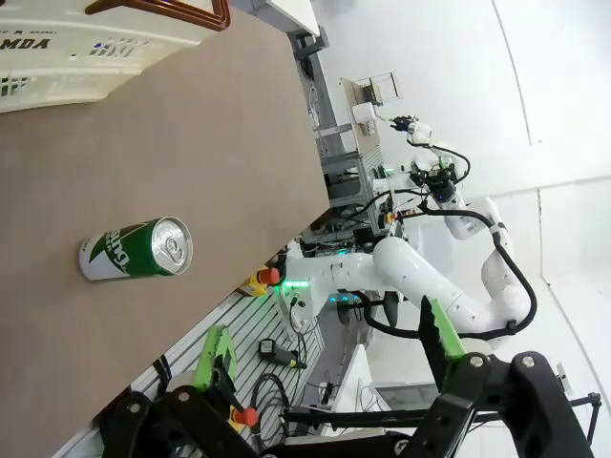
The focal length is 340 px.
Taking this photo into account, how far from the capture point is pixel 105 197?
14.00 inches

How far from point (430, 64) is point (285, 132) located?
3.561m

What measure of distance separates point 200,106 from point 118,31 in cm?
36.0

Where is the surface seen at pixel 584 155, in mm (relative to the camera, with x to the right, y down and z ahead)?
(3358, -1109, 3211)

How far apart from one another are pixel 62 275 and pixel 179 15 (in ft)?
0.896

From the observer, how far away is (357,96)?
2604mm

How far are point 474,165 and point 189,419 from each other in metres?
4.352

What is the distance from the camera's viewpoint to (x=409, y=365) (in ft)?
11.472

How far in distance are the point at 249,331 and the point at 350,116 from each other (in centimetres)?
206.9

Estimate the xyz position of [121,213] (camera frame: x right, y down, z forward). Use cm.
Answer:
(-23.5, -3.9, 37.9)

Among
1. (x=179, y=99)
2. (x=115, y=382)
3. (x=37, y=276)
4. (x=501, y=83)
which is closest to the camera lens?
(x=37, y=276)

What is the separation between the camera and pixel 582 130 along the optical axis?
122.80 inches

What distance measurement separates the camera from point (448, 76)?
352.9 centimetres

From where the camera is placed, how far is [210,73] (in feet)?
1.891

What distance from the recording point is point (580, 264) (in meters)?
3.653

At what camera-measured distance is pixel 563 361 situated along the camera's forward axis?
101.62 inches

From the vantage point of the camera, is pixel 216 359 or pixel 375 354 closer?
pixel 216 359

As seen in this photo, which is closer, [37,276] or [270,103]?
[37,276]

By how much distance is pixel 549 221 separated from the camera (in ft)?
12.039

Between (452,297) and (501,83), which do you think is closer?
(452,297)

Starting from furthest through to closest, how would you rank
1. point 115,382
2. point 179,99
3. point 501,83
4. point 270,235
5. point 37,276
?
point 501,83
point 270,235
point 179,99
point 115,382
point 37,276

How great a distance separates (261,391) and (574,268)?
15.265ft

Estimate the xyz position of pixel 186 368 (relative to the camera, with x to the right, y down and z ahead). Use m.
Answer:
(-0.246, 0.243, 0.614)
